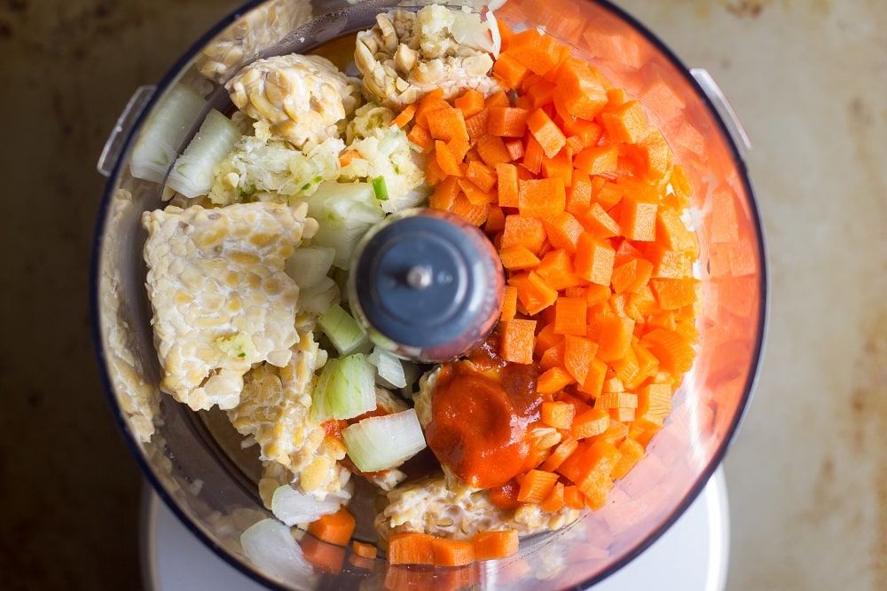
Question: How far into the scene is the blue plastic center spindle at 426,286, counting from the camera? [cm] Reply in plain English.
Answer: From the viewpoint of this photo, the blue plastic center spindle at 426,286 is 30.9 cm away.

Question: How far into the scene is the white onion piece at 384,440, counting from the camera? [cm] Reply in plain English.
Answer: From the viewpoint of this photo, the white onion piece at 384,440 is 34.3 cm away.

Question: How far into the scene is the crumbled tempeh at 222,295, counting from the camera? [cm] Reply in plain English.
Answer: From the viewpoint of this photo, the crumbled tempeh at 222,295 is 33.3 cm away.

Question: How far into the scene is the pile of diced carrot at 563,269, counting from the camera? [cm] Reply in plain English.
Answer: From the viewpoint of this photo, the pile of diced carrot at 563,269 is 34.3 cm away.

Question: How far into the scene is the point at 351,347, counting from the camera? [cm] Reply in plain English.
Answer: From the viewpoint of this photo, the point at 351,347 is 34.4 cm away.

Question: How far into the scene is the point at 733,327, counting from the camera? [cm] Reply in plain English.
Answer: From the viewpoint of this photo, the point at 733,327 is 34.6 cm away.

